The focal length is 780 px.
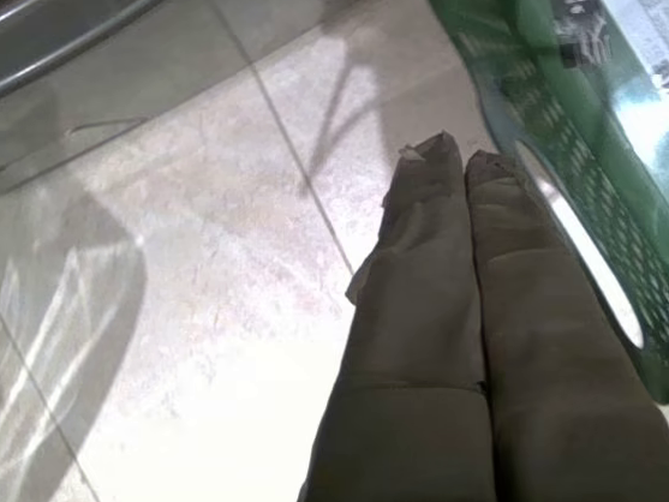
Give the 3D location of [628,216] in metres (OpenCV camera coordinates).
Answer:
(0.227, -0.027, 0.584)

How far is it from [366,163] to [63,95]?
0.28 m

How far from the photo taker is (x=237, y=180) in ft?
2.26

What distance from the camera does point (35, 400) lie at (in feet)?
2.59

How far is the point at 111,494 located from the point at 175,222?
28.7 cm

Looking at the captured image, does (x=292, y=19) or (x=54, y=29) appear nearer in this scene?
(x=54, y=29)

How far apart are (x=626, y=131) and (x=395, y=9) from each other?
0.21 m

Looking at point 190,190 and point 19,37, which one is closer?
point 19,37

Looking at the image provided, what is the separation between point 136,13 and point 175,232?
13.57 inches

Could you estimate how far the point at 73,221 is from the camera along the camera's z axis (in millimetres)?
727

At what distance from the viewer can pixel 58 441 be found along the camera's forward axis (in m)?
0.80

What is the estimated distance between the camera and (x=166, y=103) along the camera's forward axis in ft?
2.08

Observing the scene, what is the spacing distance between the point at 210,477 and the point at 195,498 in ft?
0.10

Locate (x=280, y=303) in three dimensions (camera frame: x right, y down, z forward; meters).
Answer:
(-0.046, 0.045, 0.707)

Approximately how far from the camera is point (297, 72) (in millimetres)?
658

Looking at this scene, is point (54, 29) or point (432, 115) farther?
point (432, 115)

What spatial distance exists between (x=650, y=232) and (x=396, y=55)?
0.822ft

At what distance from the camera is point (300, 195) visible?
681mm

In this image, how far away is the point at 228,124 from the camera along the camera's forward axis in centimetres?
67.7

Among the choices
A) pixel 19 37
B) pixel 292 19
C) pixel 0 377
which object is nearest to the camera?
pixel 19 37

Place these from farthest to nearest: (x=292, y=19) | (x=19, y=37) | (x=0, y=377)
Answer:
(x=0, y=377)
(x=292, y=19)
(x=19, y=37)

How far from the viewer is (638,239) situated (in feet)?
1.86

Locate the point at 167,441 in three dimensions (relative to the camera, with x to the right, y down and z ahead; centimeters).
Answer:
(-15.6, 18.0, 76.6)
